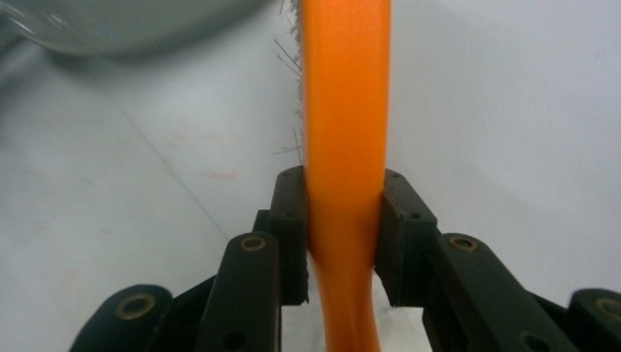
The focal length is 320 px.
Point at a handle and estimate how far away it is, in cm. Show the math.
Location: (344, 132)
Opposite edges: (305, 176), (384, 176)
Size in pixels = 384 - 305 = 79 px
Real size: about 2.2 cm
Distance from the camera = focal length * real size / size in pixels = 320 * 2.2 / 79 = 8.9 cm
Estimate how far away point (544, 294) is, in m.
0.137
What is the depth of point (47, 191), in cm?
19.1
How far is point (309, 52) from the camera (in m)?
0.081
